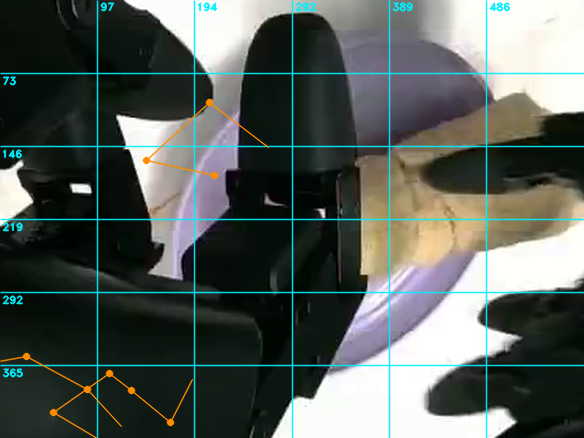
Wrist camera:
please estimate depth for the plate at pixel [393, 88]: 0.313 m.
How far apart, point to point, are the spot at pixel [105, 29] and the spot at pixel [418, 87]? Roughly 0.242 m.
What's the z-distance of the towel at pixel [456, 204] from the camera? 0.281 m, roughly.
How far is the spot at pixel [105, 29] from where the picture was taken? Depth: 0.098 m.
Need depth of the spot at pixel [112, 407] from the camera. Around 0.065 m.
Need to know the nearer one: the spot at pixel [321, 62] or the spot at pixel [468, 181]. The nearer one is the spot at pixel [321, 62].
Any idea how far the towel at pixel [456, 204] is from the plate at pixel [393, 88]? They're about 0.072 m apart.
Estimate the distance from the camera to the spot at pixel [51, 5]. I'd estimate 0.088 m.
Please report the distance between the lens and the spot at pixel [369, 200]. 0.273 m, roughly.
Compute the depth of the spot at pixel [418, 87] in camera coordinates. The depth is 0.317 m.
